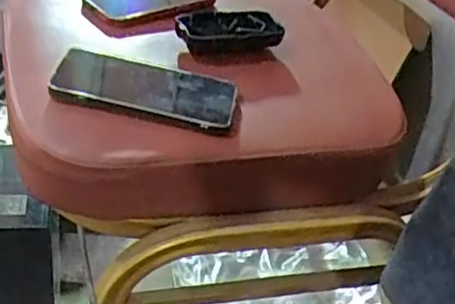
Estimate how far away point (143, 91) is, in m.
0.55
